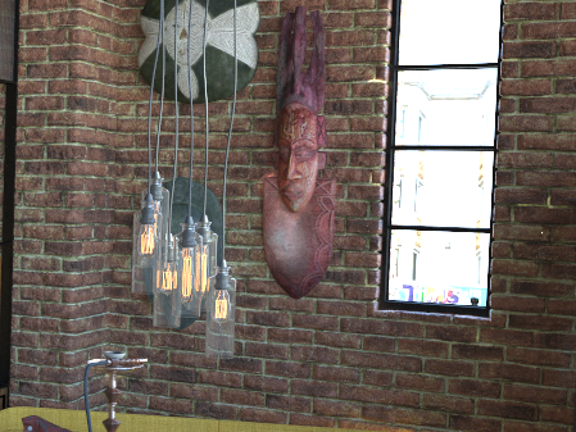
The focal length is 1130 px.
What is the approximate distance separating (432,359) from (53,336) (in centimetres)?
147

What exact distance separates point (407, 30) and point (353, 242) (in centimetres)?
85

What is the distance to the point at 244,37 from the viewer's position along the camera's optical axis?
4575 mm

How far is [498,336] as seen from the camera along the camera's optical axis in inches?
174

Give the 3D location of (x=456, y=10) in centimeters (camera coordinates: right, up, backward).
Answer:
(62, 78, -458)

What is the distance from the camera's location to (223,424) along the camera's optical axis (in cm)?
447

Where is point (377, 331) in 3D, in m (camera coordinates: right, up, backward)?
(0.34, -0.45, -4.54)

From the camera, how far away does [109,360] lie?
2.99m

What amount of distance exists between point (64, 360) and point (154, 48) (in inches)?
52.5

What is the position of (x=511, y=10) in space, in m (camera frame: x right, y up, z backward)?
(0.78, 0.74, -4.39)

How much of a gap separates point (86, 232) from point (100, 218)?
140mm

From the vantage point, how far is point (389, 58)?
15.0ft

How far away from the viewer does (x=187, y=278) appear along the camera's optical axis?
3005 mm

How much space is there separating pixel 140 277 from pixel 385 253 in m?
1.78

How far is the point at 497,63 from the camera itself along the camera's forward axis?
450 centimetres

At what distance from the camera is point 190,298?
3.01m

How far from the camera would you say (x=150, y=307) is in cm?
481

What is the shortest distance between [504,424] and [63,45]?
2.23 m
